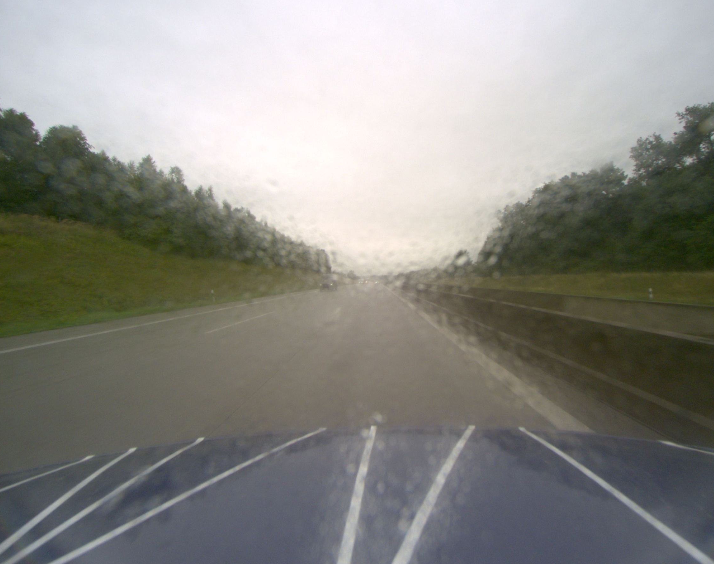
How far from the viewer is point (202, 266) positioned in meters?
36.6

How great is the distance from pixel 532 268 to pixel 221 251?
68.8m

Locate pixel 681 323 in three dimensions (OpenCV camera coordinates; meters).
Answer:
(6.06, 0.78, 5.00)

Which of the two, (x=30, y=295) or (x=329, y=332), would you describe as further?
(x=30, y=295)

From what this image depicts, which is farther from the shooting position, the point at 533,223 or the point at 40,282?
the point at 533,223

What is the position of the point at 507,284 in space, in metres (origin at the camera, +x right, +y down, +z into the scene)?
(30.18, 0.56, 55.66)

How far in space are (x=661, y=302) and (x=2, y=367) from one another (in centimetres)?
3255

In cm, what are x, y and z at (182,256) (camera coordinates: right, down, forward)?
(-2171, -315, 3768)

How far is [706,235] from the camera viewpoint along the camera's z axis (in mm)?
29531

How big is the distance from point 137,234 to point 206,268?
7.53 meters

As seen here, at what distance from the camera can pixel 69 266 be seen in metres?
21.0

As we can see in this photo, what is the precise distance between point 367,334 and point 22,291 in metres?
18.8

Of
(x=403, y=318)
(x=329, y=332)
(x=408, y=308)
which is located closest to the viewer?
(x=329, y=332)

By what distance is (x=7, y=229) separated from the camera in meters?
21.7

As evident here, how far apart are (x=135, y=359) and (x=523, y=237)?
88.0m

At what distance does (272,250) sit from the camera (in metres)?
76.4

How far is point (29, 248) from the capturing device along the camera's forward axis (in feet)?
67.4

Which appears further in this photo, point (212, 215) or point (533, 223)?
point (533, 223)

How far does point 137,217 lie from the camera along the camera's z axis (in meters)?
33.9

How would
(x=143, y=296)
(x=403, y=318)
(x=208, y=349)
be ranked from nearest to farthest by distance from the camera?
(x=208, y=349) → (x=403, y=318) → (x=143, y=296)

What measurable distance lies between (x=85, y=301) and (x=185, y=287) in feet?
31.0

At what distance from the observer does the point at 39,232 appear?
24253 mm

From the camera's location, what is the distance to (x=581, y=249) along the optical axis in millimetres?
54557
